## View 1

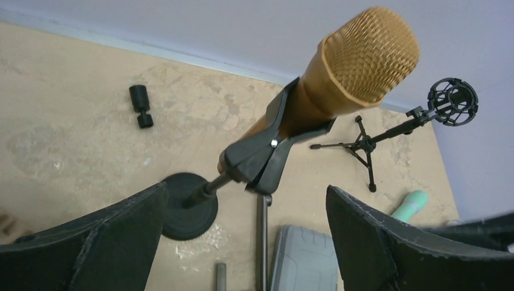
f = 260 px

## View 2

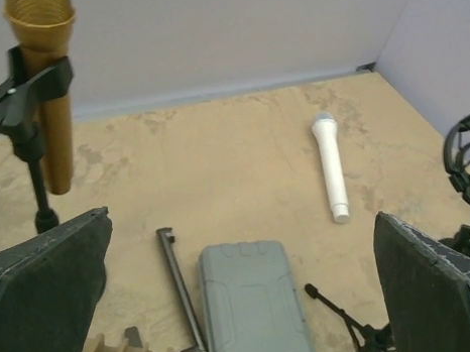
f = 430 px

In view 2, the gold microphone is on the left.
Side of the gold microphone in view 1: right.
